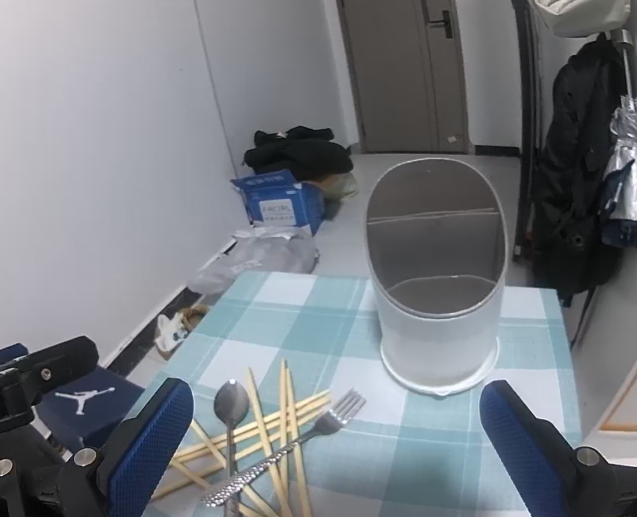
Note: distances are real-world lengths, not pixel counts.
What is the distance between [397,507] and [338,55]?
2703 millimetres

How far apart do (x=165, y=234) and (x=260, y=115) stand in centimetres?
80.5

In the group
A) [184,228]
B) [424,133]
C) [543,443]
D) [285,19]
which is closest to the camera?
[543,443]

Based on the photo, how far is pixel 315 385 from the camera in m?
0.32

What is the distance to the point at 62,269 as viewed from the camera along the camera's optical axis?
2.577 feet

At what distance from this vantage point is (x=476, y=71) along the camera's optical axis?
195.4cm

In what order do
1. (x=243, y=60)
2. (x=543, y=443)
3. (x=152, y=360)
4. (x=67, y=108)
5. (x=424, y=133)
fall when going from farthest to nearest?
(x=424, y=133) > (x=243, y=60) > (x=152, y=360) > (x=67, y=108) > (x=543, y=443)

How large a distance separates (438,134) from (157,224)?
81.52 inches

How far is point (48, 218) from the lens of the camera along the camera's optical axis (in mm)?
737

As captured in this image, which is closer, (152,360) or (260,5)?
(152,360)

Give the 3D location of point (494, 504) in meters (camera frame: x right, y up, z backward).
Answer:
(0.125, -0.177, -0.177)

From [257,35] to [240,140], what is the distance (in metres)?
0.61

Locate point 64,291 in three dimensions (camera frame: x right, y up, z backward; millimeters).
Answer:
(-733, -79, -791)

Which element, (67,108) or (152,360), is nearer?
(67,108)

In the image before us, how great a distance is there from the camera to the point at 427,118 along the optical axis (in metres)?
2.32

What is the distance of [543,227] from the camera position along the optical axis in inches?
19.62

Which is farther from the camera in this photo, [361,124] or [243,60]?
[361,124]

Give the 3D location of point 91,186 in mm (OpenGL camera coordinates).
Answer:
(-683, 229, -860)

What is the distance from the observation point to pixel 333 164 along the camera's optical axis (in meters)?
1.53

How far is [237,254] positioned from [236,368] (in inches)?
35.87

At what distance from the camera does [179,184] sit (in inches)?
46.55

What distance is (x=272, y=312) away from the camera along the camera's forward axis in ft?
1.39

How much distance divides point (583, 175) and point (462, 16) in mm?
2126
